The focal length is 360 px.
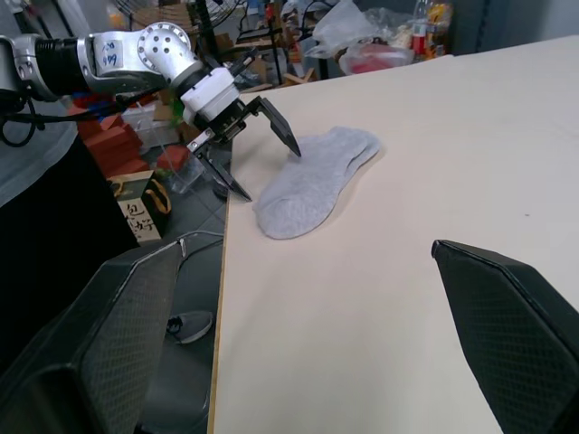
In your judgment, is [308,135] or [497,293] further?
[308,135]

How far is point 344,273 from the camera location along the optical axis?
27.9cm

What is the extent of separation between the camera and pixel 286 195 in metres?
0.38

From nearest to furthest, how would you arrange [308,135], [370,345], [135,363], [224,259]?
[135,363], [370,345], [224,259], [308,135]

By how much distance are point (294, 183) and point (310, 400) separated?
0.24 meters

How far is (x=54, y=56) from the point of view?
1.149ft

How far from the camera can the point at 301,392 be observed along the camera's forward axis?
21.2cm

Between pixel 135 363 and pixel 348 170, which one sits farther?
pixel 348 170

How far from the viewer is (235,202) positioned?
15.45 inches

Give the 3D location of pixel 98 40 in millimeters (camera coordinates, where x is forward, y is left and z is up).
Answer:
(358, 190, 181)

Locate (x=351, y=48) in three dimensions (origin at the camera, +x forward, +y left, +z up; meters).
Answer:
(1.099, -0.212, 0.530)

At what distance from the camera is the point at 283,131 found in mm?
398

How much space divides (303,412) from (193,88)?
0.30m

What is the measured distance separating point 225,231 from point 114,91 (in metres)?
0.20

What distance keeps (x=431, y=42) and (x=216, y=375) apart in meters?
1.09

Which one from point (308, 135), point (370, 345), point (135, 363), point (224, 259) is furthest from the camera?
point (308, 135)

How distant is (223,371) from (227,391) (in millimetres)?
15

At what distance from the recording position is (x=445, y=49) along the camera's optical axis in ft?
3.38

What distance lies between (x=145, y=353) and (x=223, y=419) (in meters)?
0.16

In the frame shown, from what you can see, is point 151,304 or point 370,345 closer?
point 151,304

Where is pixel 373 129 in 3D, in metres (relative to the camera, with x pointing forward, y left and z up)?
(0.451, -0.114, 0.112)

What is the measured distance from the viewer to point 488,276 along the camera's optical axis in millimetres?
77

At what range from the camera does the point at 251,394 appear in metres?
0.22
